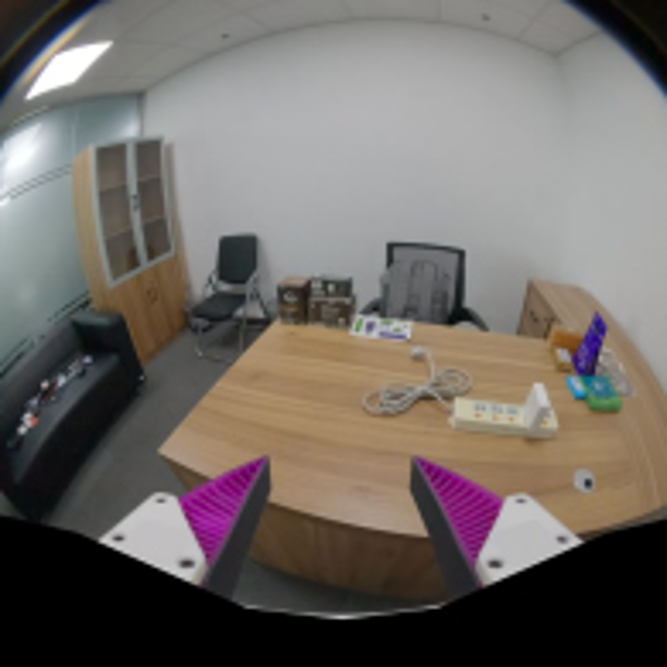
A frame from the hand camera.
The real-world distance between the wooden cabinet seen at x=138, y=206 and point x=562, y=439 is approximately 8.5 ft.
As the crow flies, point x=569, y=282 to the white power strip seen at x=494, y=412 is 5.5 ft.
In camera coordinates, the wooden cabinet seen at x=138, y=206 has a depth of 5.6 ft.
Relative to the white power strip seen at x=494, y=412, point x=268, y=247 is further back by 5.2 ft.
Between point x=490, y=268 and point x=381, y=525, the distance is 6.1 ft.
The range from the camera to point x=569, y=282 is 5.1 ft.
Measured from the camera, the closer of point x=490, y=268 and point x=381, y=525 is point x=381, y=525.
